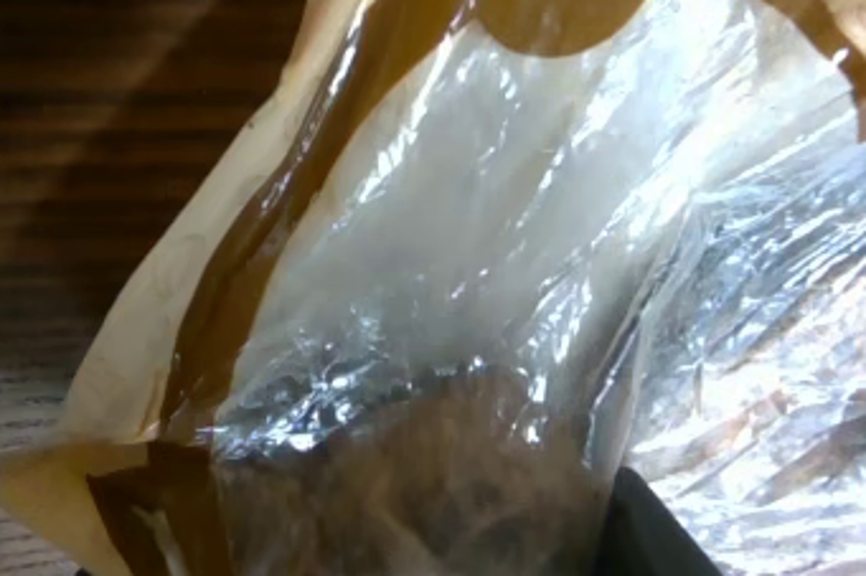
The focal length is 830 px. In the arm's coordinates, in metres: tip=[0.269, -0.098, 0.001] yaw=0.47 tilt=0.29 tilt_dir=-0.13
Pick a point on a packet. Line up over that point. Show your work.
Packet: at (529, 260)
Spot straight below the gripper: (341, 438)
Gap right in the image ≈ 0.018 m
Gap up in the image ≈ 0.031 m
Image right, in the arm's axes = (cos(yaw), sin(yaw)) = (cos(0.47), sin(0.47)) = (0.892, 0.453)
Image up, in the arm's axes = (-sin(yaw), cos(yaw)) = (-0.453, 0.892)
Move = gap right × image right + gap up × image up = 0.018 × (0.892, 0.453) + 0.031 × (-0.453, 0.892) = (0.002, 0.036) m
Goal = tip + move = (0.269, -0.098) + (0.002, 0.036) = (0.271, -0.062) m
Length of the move = √(0.002² + 0.036²) = 0.036 m
Lined up before the move (within 0.02 m)? 0.036 ≥ 0.02, so no
